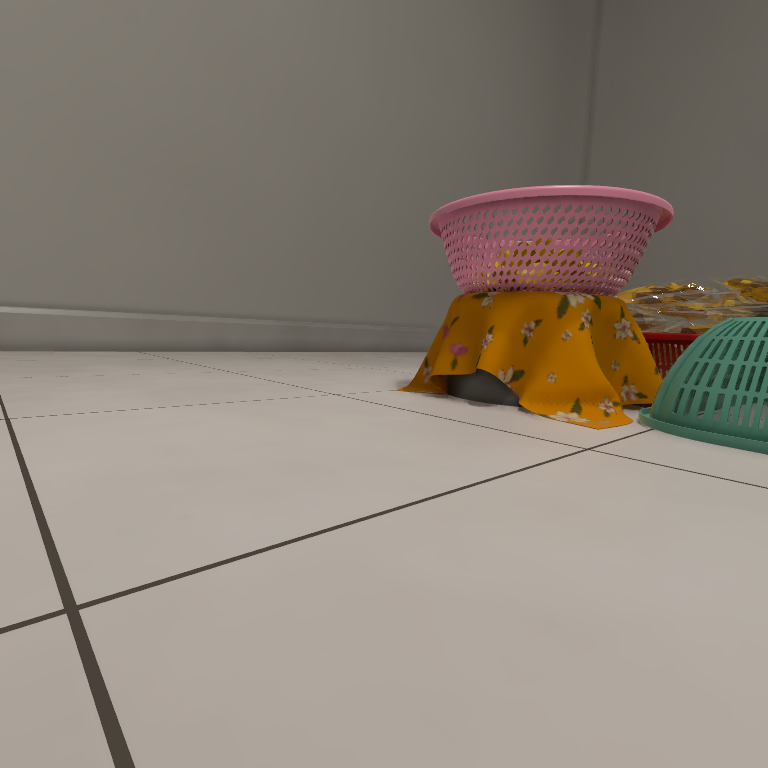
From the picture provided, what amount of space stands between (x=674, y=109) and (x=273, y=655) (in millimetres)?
3059

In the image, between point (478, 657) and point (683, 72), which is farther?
point (683, 72)

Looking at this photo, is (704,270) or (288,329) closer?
(288,329)

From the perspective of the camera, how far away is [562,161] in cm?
250.8

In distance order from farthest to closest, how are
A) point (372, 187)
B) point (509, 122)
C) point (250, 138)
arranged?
point (509, 122)
point (372, 187)
point (250, 138)

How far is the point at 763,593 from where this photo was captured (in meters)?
0.141

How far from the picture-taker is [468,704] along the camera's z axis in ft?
0.308

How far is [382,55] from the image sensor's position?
1.630 m

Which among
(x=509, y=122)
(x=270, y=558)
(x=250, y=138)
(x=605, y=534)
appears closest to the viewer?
(x=270, y=558)

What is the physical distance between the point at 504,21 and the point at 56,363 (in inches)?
91.17

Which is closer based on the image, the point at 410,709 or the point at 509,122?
the point at 410,709

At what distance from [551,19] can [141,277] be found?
2.403m

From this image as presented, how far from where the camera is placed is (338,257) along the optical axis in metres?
1.600

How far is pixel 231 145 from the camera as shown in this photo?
1.313 m

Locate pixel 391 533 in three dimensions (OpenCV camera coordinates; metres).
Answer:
(0.003, 0.056, 0.172)

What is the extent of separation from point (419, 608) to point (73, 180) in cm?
132.3

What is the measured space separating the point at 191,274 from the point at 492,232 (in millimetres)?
1034

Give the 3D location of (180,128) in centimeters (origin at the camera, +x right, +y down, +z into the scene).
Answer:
(-54.3, -68.1, 121.9)

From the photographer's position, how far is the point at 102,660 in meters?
0.102

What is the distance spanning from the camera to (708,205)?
7.356 feet

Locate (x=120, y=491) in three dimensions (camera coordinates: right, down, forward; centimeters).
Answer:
(-11.7, 4.8, 20.4)

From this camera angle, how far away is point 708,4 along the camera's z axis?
220.6 cm

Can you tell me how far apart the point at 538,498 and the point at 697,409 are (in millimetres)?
238
